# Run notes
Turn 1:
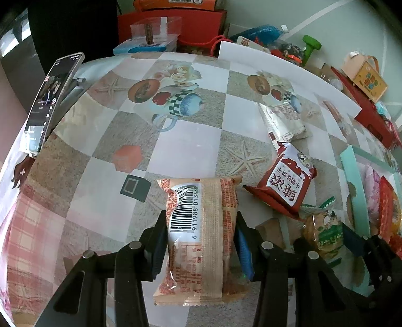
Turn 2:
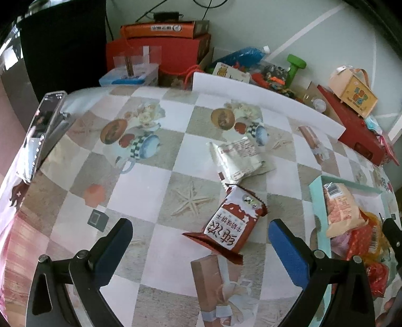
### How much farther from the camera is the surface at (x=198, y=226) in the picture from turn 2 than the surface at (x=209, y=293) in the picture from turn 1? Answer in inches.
3.6 inches

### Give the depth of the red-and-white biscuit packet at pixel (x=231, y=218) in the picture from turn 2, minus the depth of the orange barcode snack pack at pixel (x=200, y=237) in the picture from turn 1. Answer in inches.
2.3 inches

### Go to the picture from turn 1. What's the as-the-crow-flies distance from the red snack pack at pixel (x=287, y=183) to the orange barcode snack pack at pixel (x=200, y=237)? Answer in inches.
3.5 inches

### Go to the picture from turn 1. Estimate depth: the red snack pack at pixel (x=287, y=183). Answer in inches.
4.9 inches

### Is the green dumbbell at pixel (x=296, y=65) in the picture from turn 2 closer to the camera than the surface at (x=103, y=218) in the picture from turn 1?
no

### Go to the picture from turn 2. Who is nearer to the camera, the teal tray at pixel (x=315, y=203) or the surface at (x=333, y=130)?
the teal tray at pixel (x=315, y=203)

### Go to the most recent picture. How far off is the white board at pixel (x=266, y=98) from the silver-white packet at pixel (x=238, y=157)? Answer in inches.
7.7 inches

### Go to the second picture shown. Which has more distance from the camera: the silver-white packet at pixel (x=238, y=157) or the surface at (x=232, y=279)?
the silver-white packet at pixel (x=238, y=157)

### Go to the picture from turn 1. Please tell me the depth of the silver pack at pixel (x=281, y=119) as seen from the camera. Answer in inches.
6.7 inches

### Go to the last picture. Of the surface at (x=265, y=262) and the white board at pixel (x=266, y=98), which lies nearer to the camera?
the surface at (x=265, y=262)

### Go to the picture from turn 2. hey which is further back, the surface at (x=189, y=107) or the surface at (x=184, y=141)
the surface at (x=189, y=107)

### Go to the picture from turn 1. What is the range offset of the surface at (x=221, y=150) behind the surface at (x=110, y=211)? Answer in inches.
1.7 inches

